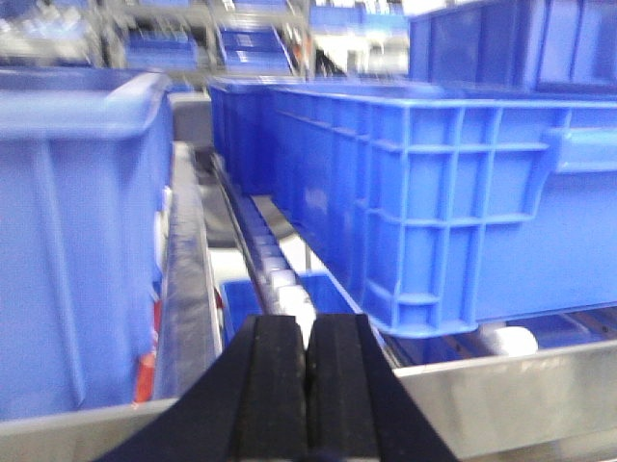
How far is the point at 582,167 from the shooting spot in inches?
12.05

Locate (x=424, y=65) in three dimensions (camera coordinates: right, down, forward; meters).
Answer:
(0.257, -0.288, 0.959)

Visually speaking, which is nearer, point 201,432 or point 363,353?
point 201,432

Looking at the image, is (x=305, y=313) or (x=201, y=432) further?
(x=305, y=313)

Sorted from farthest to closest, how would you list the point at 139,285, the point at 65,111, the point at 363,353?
the point at 139,285 → the point at 65,111 → the point at 363,353

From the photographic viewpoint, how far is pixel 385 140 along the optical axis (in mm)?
315

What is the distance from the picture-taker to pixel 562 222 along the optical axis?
1.097ft

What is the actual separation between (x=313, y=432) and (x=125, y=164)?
0.192m

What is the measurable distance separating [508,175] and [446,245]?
0.061m

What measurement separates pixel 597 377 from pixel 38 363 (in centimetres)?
32.5

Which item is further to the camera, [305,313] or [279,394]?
[305,313]

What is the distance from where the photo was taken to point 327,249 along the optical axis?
0.456 m

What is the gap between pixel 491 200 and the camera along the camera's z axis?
1.035 ft

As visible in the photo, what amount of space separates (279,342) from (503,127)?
0.840ft

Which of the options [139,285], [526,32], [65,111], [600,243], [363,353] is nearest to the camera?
[363,353]

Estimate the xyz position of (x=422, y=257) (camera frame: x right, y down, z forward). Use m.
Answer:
(0.085, 0.033, 0.322)

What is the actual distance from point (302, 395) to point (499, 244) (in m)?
0.276

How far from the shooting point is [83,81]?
623mm

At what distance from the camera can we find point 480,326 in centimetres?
35.7

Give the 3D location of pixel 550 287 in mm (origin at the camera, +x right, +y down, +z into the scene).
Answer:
(185, 57, 349)

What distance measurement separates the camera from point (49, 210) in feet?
0.707

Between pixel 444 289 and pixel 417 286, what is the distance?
0.018 metres

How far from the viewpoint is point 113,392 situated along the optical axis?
25.5cm
